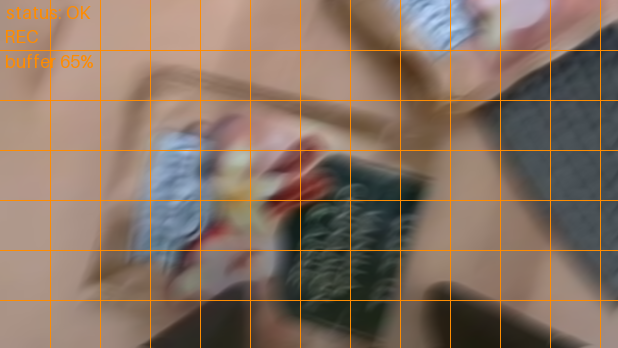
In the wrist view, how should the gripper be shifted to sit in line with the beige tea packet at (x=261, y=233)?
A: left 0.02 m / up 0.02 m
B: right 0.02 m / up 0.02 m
A

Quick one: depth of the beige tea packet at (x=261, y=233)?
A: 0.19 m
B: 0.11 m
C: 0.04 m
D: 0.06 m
B

